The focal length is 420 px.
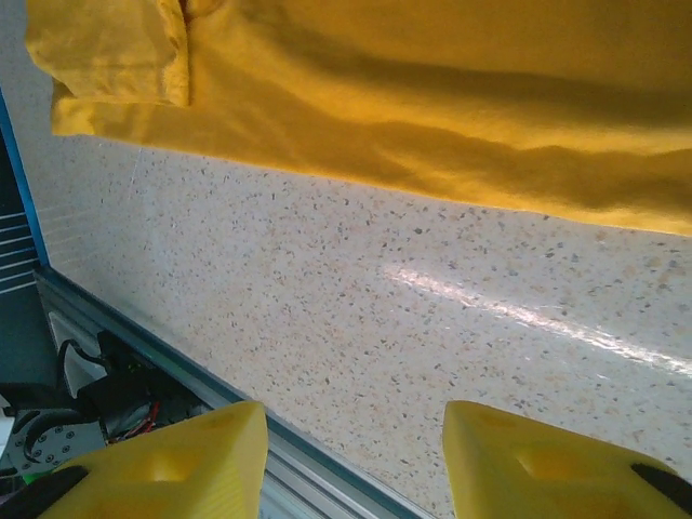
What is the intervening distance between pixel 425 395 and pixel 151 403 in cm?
34.0

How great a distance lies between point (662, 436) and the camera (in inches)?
6.94

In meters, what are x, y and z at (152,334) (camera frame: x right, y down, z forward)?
(-0.216, 0.079, 0.468)

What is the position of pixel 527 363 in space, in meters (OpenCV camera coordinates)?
(0.086, 0.048, 0.203)

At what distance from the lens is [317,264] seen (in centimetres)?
26.8

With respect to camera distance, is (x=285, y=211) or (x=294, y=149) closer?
(x=294, y=149)

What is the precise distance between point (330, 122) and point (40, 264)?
0.642 meters

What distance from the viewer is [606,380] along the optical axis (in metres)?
0.183

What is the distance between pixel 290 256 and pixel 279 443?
0.599 feet

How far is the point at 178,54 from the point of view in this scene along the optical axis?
0.266 m

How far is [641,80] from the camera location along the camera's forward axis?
0.141m

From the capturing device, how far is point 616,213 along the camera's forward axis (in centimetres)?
15.5

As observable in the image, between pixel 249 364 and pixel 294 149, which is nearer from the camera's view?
pixel 294 149

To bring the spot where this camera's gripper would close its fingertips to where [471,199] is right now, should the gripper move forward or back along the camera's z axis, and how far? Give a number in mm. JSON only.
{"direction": "forward", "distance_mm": 92}

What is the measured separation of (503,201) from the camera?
0.176 m

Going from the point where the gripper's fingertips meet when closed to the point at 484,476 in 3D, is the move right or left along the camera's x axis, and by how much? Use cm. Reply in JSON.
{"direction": "right", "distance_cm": 2.0}

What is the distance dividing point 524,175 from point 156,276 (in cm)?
35.2

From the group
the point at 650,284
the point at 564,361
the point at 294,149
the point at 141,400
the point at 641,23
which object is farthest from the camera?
the point at 141,400

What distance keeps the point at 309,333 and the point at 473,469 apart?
8.92 inches

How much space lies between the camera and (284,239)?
27.8 cm

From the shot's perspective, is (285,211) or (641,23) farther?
(285,211)

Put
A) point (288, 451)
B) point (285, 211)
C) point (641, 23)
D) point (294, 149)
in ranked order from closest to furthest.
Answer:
point (641, 23) → point (294, 149) → point (285, 211) → point (288, 451)

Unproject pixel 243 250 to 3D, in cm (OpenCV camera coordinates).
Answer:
(-7.6, -1.0, 30.9)

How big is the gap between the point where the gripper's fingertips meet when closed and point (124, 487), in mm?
48

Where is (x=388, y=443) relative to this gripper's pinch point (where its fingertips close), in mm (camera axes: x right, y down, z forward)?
(26, 85, 188)

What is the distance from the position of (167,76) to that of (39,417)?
323mm

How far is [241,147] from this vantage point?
266 millimetres
